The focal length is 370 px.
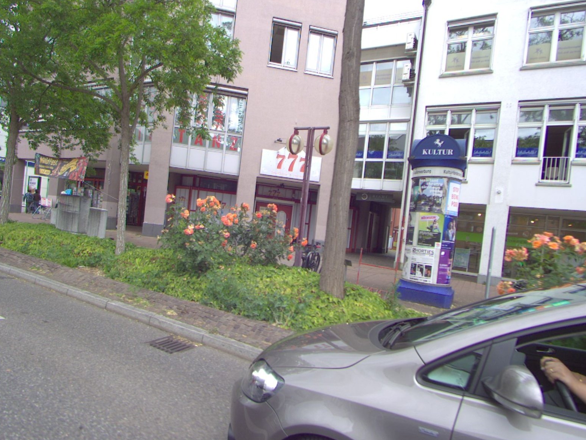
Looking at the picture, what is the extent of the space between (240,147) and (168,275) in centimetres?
1218

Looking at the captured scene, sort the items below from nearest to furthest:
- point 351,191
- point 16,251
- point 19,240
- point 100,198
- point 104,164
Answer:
point 351,191 → point 16,251 → point 19,240 → point 104,164 → point 100,198

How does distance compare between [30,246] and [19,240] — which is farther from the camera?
[19,240]

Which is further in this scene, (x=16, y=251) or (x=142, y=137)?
(x=142, y=137)

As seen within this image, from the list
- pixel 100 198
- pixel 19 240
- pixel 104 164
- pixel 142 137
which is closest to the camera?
pixel 19 240

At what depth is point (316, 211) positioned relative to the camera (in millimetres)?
19026

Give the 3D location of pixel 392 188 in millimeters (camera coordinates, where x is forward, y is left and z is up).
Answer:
(17778, -4603, 1412)

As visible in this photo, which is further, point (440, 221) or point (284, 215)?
point (284, 215)

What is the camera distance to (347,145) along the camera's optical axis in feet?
19.9

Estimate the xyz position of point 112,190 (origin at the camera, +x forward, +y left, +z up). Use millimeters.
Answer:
(17937, 8968, 1414)

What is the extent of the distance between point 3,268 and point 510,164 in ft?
53.2

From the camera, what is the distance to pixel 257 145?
59.1 feet

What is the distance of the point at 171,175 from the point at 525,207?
54.3 ft

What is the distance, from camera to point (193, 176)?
66.7 ft

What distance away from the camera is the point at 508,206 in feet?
48.1

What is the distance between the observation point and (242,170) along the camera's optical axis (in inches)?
703

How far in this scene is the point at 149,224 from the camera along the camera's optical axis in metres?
16.8

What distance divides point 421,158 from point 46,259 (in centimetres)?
907

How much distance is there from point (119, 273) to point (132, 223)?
1699 cm

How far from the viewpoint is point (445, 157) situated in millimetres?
9483

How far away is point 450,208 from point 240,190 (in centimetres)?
1054

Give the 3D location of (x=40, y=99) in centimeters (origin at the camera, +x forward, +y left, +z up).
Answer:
(942, 665, 305)

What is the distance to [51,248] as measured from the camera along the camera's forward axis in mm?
7852
